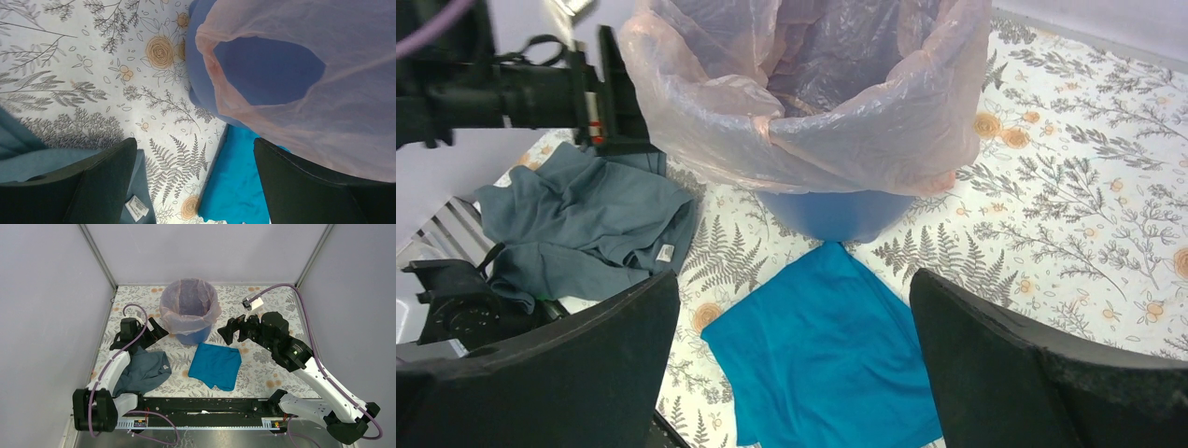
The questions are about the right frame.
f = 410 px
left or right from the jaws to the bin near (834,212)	right
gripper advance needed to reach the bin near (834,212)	18 cm
